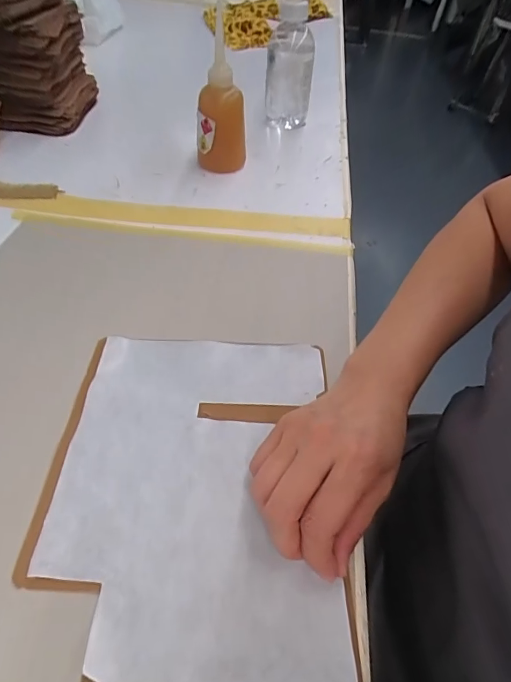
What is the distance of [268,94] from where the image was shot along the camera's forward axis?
2.128 feet

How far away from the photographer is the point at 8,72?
55.7 centimetres

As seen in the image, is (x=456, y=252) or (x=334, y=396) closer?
(x=334, y=396)

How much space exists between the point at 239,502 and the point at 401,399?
0.420 ft

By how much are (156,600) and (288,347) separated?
0.206 meters

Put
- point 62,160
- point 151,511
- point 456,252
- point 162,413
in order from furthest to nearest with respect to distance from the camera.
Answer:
point 62,160, point 456,252, point 162,413, point 151,511

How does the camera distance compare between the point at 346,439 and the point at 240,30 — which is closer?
the point at 346,439

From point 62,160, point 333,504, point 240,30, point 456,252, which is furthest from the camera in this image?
point 240,30

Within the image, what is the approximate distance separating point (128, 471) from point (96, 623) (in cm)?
8.5

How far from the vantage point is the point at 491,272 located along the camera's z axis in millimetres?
339

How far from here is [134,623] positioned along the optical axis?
0.227m

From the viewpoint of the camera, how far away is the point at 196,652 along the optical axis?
0.718 ft

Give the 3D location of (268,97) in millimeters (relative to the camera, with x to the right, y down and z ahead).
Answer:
(20, -370, 649)

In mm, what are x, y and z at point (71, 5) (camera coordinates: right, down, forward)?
(-264, -480, 612)

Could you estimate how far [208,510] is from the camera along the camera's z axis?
26.9cm

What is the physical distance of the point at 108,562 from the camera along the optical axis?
9.71 inches

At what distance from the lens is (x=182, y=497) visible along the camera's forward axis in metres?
0.274

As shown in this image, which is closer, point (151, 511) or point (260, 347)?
point (151, 511)

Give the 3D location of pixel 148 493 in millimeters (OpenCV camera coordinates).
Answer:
(-69, 98, 274)

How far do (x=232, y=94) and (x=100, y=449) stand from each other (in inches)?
17.64

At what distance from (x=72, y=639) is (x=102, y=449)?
107 mm

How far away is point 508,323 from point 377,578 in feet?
0.659

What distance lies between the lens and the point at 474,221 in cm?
35.3
